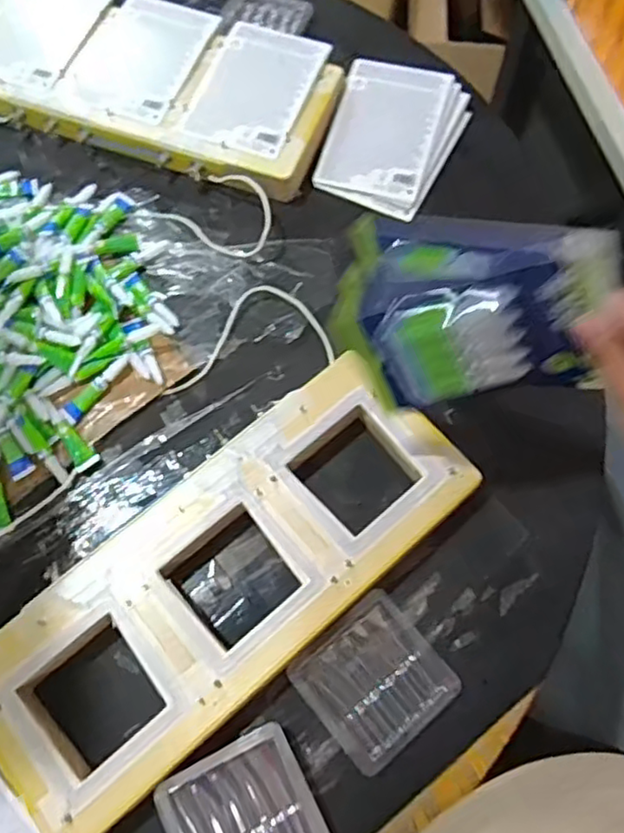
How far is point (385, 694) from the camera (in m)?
0.523
